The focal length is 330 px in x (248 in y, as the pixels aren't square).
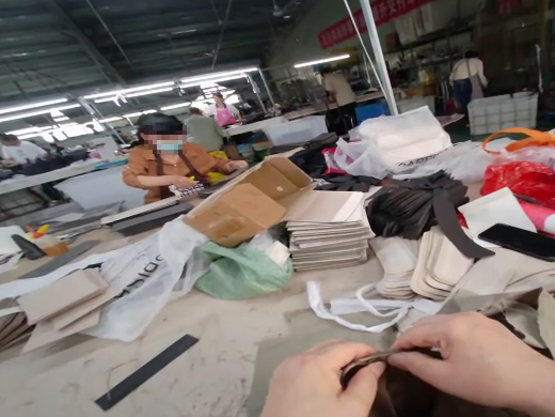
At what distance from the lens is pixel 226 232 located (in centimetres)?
78.5

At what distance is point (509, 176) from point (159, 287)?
85.0cm

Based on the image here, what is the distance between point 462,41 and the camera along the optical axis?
16.971ft

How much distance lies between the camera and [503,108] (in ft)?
11.598

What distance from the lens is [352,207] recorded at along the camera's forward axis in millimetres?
761

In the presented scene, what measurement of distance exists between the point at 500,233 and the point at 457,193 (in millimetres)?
167

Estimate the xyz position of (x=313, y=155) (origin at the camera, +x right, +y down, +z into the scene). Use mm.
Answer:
(180, -329, 1588)

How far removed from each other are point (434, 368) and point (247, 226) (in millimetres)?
573

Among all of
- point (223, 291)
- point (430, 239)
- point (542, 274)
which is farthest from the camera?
point (223, 291)

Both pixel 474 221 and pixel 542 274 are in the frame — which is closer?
pixel 542 274

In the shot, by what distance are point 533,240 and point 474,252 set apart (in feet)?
0.407

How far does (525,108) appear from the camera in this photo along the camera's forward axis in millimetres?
3281

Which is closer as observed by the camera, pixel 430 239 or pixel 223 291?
pixel 430 239

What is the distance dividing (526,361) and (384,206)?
596 mm

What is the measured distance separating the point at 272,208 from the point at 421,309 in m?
0.395

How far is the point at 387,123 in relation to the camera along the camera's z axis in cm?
116.3

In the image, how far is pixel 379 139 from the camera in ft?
3.779

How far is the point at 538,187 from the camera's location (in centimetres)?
65.2

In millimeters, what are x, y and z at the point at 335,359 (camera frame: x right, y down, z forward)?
(45, 157, 247)

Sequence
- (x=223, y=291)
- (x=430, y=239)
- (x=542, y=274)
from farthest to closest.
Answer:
(x=223, y=291) > (x=430, y=239) > (x=542, y=274)

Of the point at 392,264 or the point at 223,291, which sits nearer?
the point at 392,264

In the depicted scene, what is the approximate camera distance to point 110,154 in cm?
480.0

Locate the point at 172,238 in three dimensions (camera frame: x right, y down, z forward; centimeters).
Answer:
(-20.9, 8.7, 77.2)
